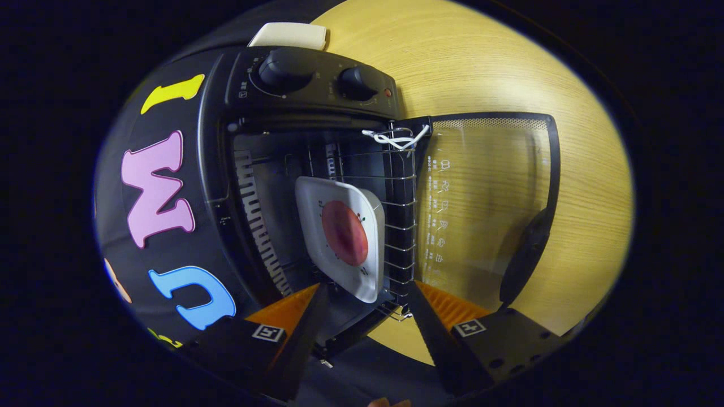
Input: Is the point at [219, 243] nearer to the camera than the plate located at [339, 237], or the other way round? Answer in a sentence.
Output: Of the plate located at [339, 237] and the point at [219, 243], the camera is closer to the point at [219, 243].
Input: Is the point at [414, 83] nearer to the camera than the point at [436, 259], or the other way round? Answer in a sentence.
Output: Of the point at [436, 259] and the point at [414, 83], the camera is closer to the point at [414, 83].
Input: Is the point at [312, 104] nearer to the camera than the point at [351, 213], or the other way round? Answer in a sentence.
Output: Of the point at [351, 213] and the point at [312, 104], the camera is closer to the point at [312, 104].
